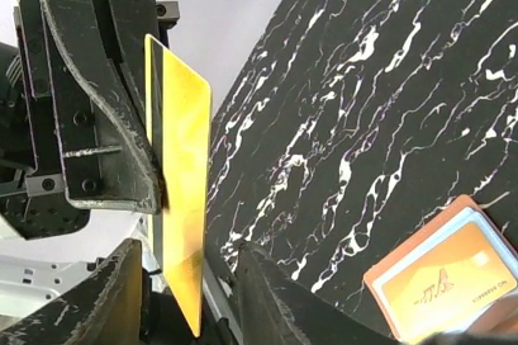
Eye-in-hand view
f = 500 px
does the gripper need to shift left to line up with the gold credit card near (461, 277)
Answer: no
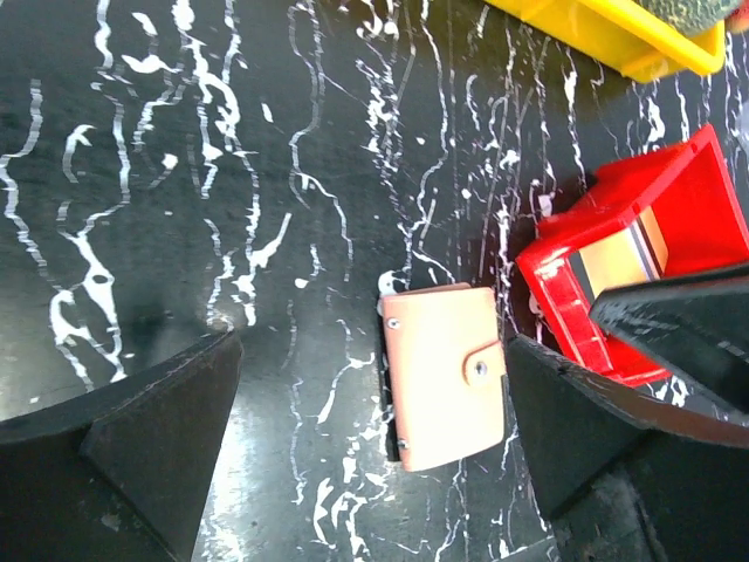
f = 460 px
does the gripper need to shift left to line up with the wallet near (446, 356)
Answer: no
